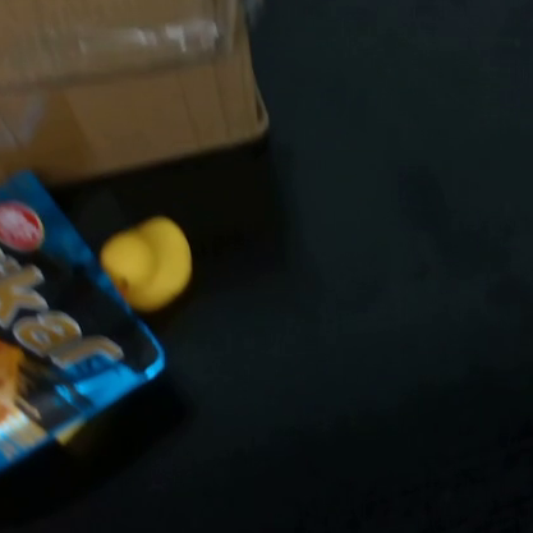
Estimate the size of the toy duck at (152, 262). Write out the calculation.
Actual size ≈ 4.6 cm
Opposite edges: (116, 287), (186, 239)
Size in the image = √((186 − 116)² + (287 − 239)²) = 85 px
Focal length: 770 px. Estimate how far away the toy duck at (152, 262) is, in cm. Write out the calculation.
Depth = focal length × actual size ÷ size in the image = 770 × 4.6 ÷ 85 = 41.7 cm
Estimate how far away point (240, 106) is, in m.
0.448
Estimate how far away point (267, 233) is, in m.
0.448
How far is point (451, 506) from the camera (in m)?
0.365
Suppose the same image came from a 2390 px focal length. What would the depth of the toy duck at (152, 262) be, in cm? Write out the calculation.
Depth = focal length × actual size ÷ size in the image = 2390 × 4.6 ÷ 85 = 129.3 cm
